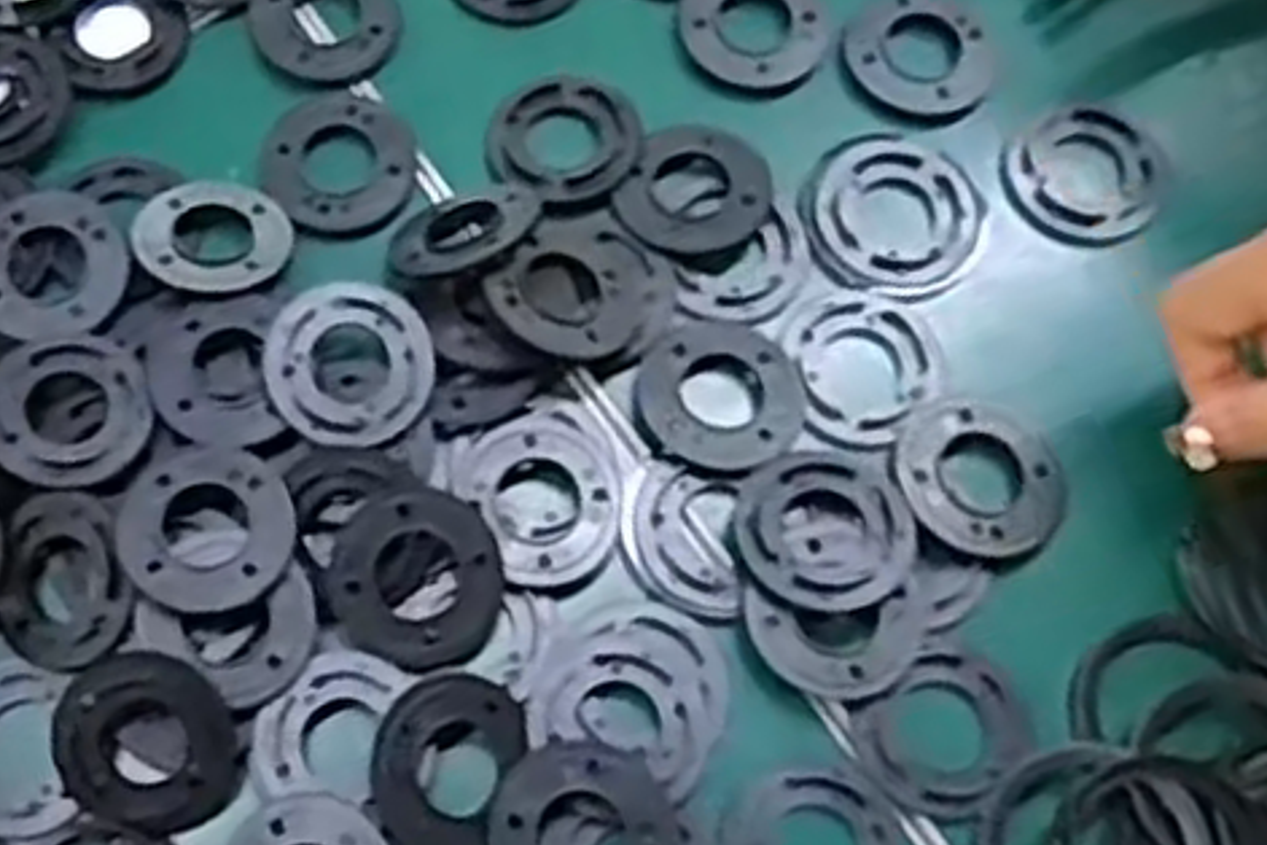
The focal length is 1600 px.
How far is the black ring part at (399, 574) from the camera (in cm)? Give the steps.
Edge pixels: (415, 482), (415, 673)
Actual size ≈ 4.8 cm
Size in pixels = 673 - 482 = 191 px
Distance = focal length · actual size / size in pixels = 1600 · 4.8 / 191 = 40.2 cm
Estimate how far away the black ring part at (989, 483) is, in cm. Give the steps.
Edge pixels: (897, 483), (1064, 483)
Actual size ≈ 4.4 cm
Size in pixels = 1064 - 897 = 167 px
Distance = focal length · actual size / size in pixels = 1600 · 4.4 / 167 = 42.2 cm
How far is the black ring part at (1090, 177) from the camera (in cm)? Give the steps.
Edge pixels: (1000, 173), (1161, 173)
Actual size ≈ 4.6 cm
Size in pixels = 1161 - 1000 = 161 px
Distance = focal length · actual size / size in pixels = 1600 · 4.6 / 161 = 45.7 cm
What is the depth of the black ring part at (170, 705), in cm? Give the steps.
Edge pixels: (52, 747), (241, 747)
Actual size ≈ 4.7 cm
Size in pixels = 241 - 52 = 189 px
Distance = focal length · actual size / size in pixels = 1600 · 4.7 / 189 = 39.8 cm
